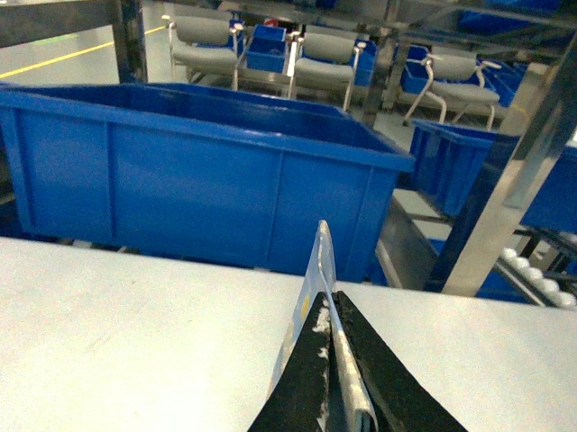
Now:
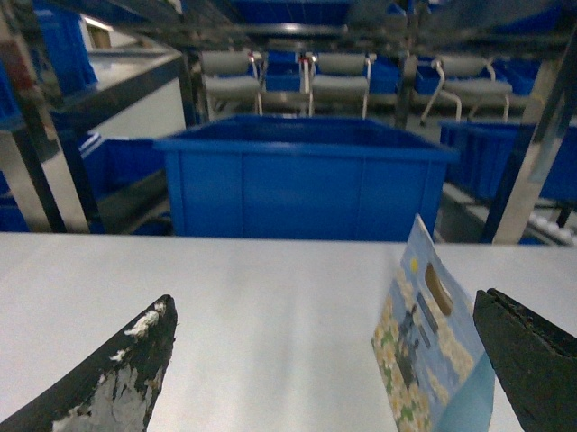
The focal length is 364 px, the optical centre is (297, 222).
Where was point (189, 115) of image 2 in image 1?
[123, 74]
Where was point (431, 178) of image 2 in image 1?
[373, 188]
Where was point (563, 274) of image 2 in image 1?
[529, 349]
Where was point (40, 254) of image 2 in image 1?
out of view
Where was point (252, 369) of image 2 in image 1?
out of view
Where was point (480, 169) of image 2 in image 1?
[450, 181]
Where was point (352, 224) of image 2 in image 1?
[261, 238]
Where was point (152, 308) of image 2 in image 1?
on the gripper
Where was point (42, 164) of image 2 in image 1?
out of view
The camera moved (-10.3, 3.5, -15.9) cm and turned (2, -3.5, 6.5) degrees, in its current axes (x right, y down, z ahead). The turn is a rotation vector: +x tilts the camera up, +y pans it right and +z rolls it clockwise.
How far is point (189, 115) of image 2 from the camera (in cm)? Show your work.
Match in image 1: (123, 74)
Lens distortion: small
With the camera's turn undone = (123, 74) rotated by (-2, 3.5, -6.5) degrees = (137, 111)
Parallax in x = 137 - 189 = -52 px
Pixels from centre = 137 - 297 = -160 px
Depth = (focal length * move right - pixels from centre * move ahead) / parallax = (364 * (-10.3) - (-160) * (-15.9)) / (-52) = (-3749.2 - 2544) / (-52) = -6293.2 / (-52) = 121.0 cm
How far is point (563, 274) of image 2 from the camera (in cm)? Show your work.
Match in image 1: (529, 349)
Lens distortion: small
With the camera's turn undone = (529, 349) rotated by (-2, 3.5, -6.5) degrees = (579, 339)
Parallax in y = 339 - 274 = 65 px
Pixels from centre = 339 - 222 = 117 px
Depth = (focal length * move down - pixels from centre * move ahead) / parallax = (364 * 3.5 - 117 * (-15.9)) / 65 = (1274 - (-1860.3)) / 65 = 3134.3 / 65 = 48.2 cm
